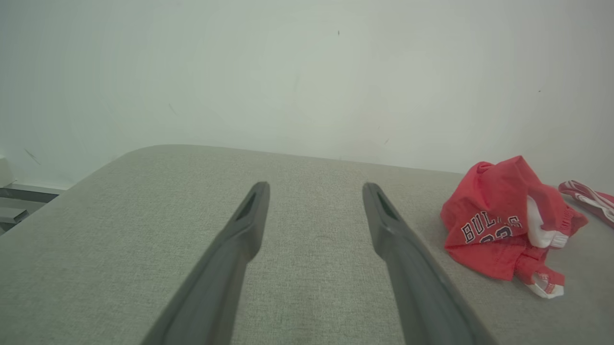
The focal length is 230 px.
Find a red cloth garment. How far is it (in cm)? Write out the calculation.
Position in the image: (508, 217)
Endpoints: (492, 277), (533, 172)
Span in pixels = sqrt((533 - 492)^2 + (277 - 172)^2) = 113 px
True span: about 11.7 cm
Distance from the camera = focal length * true span / span in pixels = 230 * 11.7 / 113 = 23.8 cm
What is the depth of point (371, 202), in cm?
9.8
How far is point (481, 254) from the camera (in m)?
0.253
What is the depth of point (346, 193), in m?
0.355
